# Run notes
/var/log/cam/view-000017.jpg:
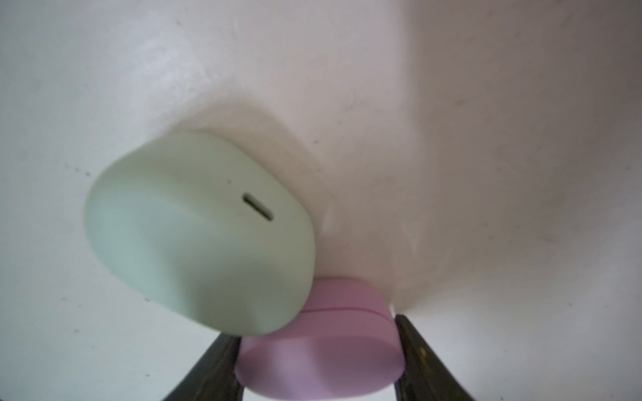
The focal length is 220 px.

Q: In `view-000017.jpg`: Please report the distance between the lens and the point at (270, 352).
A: 6.9 centimeters
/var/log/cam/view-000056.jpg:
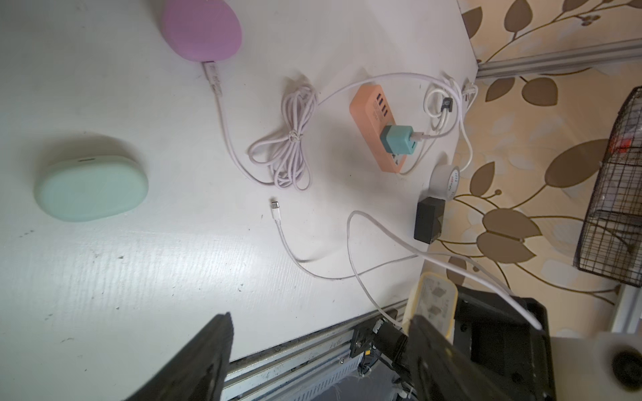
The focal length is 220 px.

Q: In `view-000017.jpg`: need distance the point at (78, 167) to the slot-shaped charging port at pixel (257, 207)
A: 5.9 centimeters
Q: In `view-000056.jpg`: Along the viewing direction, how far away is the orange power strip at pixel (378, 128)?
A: 35.2 centimeters
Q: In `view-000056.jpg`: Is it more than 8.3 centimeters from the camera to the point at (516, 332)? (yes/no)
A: yes
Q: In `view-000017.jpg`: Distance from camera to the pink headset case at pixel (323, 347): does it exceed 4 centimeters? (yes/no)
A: yes
